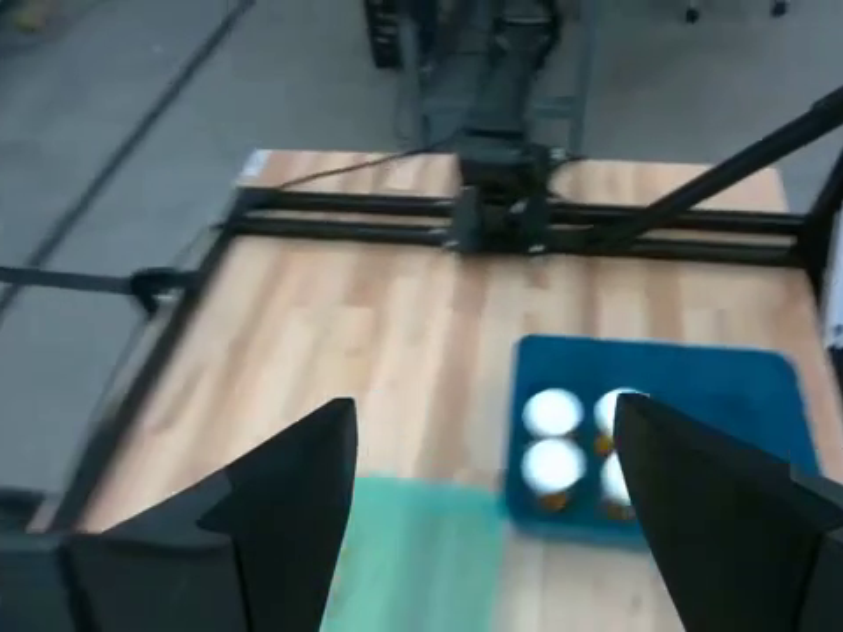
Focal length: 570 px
To bring the white cap seen at (552, 459) to the light green tray seen at (415, 585), should the robot move it toward the left or the right side of the image?
Answer: left
Given a maximum jaw aperture of 80 mm, is the white cap seen at (552, 459) too wide to be grasped between the jaws? Yes or no?
Answer: no
Tell me if the white cap seen at (552, 459) is up or down from the light green tray seen at (415, 585) in this photo.
Answer: up
